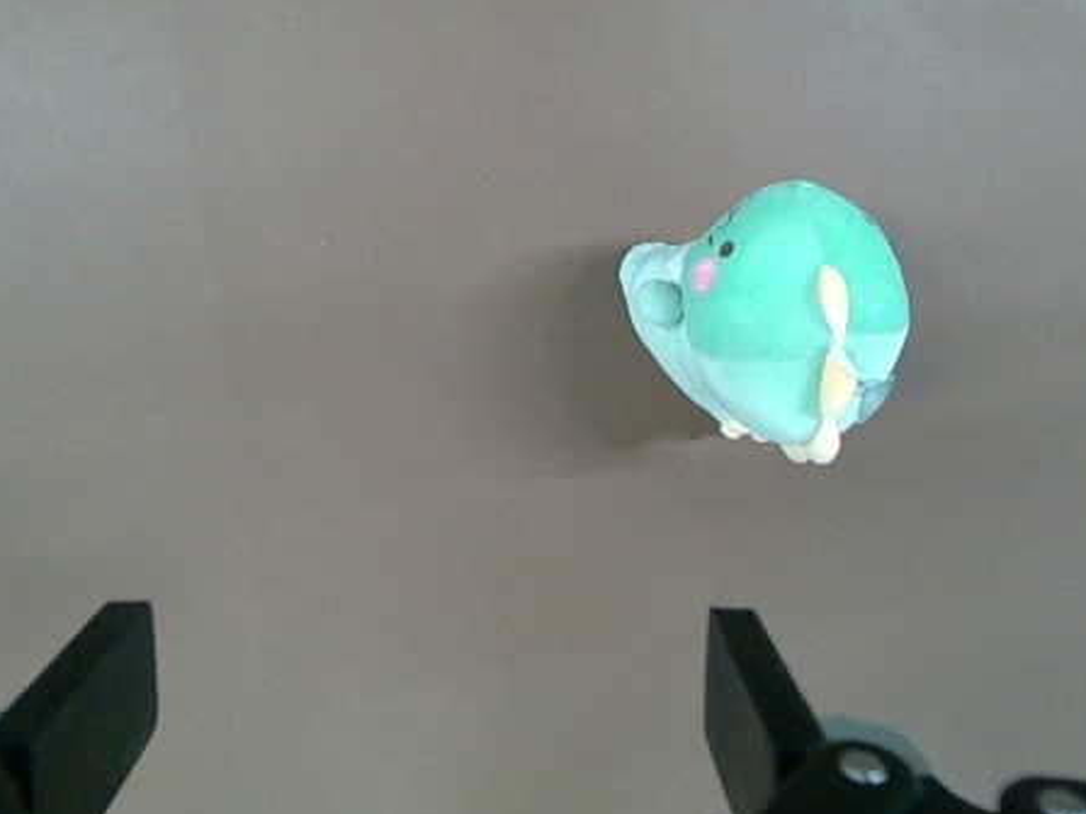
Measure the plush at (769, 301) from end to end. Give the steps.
Physical span ≈ 12.1 cm
Edge pixels: (729, 212), (837, 451)
Span in pixels = √((837 − 729)² + (451 − 212)²) = 262 px
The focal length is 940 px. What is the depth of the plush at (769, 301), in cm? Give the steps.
Depth = focal length × physical span / span in pixels = 940 × 12.1 / 262 = 43.4 cm
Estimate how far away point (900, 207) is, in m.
0.593
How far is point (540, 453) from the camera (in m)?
0.601
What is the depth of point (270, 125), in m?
0.568
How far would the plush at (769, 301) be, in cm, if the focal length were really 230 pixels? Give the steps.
Depth = focal length × physical span / span in pixels = 230 × 12.1 / 262 = 10.6 cm
